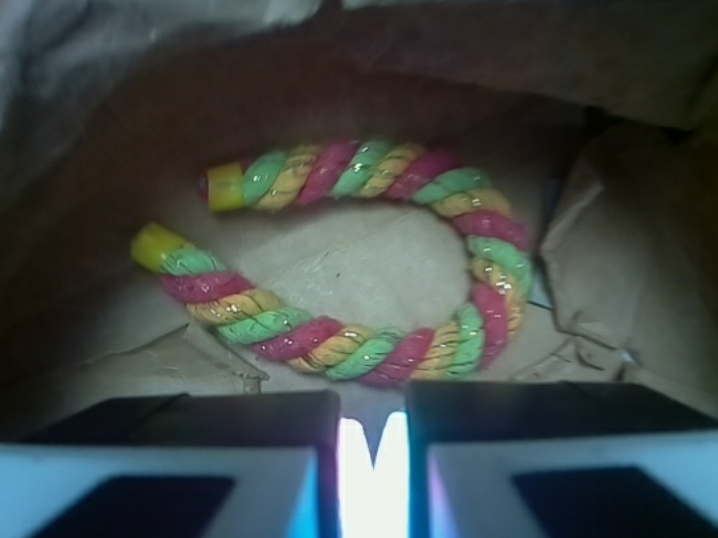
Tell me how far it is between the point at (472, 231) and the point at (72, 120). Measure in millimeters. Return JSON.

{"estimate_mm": 114}

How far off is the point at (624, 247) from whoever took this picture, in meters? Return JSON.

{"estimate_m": 0.154}

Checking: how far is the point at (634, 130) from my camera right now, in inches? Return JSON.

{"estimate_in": 6.1}

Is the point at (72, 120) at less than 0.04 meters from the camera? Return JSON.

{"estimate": false}

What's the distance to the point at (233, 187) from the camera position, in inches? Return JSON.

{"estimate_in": 5.0}

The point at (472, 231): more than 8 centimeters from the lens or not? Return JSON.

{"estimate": true}

